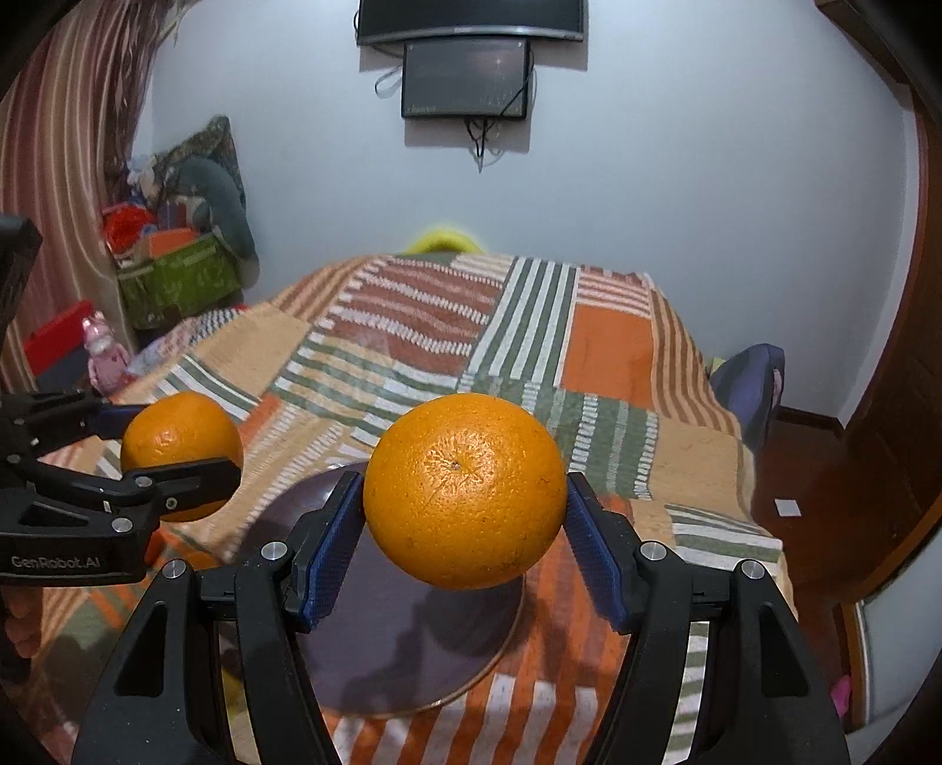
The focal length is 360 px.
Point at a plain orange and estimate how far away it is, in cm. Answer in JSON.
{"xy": [464, 491], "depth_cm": 9.2}
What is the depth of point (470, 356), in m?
0.420
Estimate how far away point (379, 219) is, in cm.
118.6
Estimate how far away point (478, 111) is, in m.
0.849
